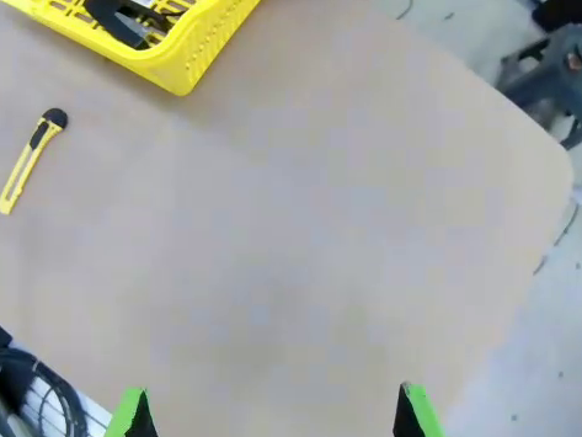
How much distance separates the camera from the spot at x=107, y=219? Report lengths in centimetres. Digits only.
47.8
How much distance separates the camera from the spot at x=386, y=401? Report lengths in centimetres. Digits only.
46.1
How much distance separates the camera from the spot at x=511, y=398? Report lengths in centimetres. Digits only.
120.8
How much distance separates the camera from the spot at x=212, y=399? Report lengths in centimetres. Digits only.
46.8
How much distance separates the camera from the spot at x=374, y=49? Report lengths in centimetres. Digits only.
47.4
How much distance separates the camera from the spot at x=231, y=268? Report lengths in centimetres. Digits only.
47.3
